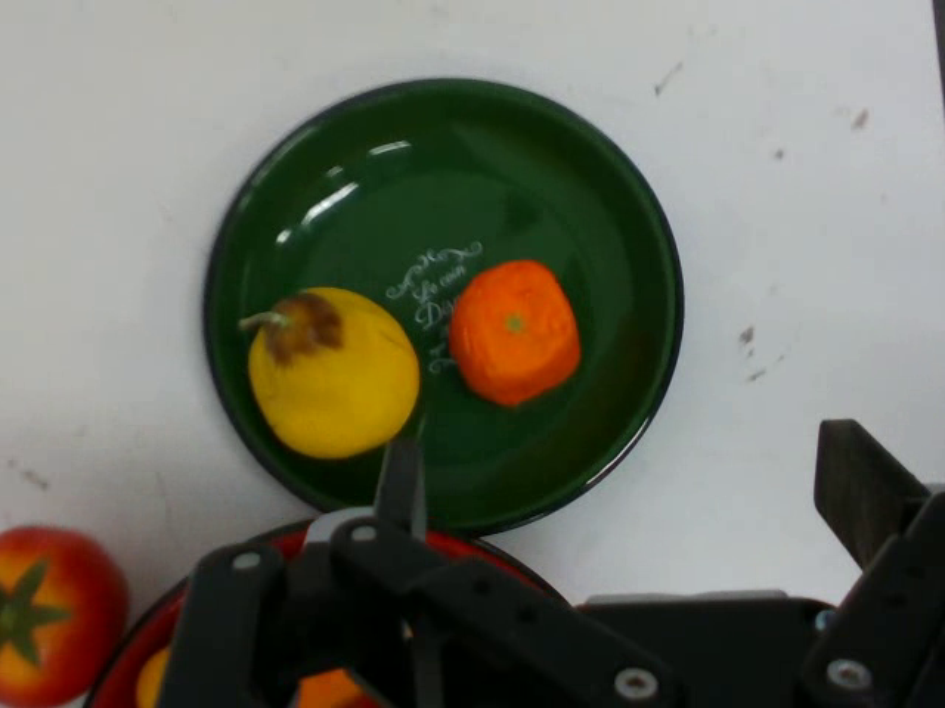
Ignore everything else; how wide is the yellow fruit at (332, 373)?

7.1 centimetres

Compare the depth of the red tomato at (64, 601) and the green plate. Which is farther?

the green plate

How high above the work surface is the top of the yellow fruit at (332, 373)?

8.9 centimetres

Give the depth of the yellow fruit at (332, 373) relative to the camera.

36.0 centimetres

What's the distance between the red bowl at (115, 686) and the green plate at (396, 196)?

25.8 centimetres

